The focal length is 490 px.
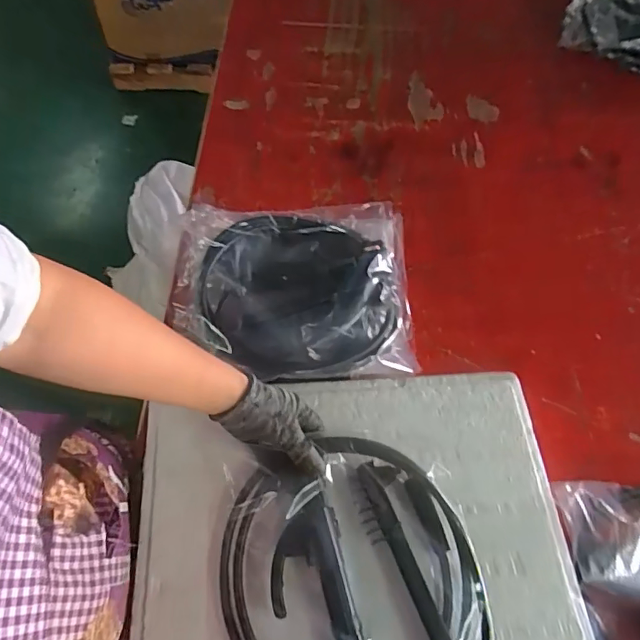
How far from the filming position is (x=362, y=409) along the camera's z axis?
56.5 centimetres

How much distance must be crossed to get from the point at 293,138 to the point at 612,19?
0.705 meters

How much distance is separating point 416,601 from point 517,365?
32.9 centimetres

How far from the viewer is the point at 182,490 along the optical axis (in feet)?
1.719

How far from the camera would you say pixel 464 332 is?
0.685 m

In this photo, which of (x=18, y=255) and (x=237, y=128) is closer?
(x=18, y=255)

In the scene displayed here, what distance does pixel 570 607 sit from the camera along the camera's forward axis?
0.496m

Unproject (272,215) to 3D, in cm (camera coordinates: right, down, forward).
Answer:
(-6.3, -13.9, 64.1)

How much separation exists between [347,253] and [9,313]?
403 mm

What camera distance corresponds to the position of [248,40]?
0.942 metres

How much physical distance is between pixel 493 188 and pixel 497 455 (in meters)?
0.459

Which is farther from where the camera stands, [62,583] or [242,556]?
[242,556]

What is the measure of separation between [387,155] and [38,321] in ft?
2.117

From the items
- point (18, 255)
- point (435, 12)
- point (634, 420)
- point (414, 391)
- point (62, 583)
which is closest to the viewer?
point (18, 255)

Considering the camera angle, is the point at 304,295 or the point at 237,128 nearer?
the point at 304,295

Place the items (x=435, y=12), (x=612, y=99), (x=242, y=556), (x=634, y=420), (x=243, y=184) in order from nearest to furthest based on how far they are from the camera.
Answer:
(x=242, y=556) → (x=634, y=420) → (x=243, y=184) → (x=612, y=99) → (x=435, y=12)

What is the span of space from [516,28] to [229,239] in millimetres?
873

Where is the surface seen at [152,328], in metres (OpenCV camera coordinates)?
(-0.137, 0.006, 0.397)

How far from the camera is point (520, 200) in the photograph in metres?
0.814

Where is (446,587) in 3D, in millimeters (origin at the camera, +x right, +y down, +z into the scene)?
(116, 247, 480)

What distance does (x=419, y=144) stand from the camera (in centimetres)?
85.5

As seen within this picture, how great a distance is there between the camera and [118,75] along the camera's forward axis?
1.852 metres

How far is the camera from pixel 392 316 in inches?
24.07
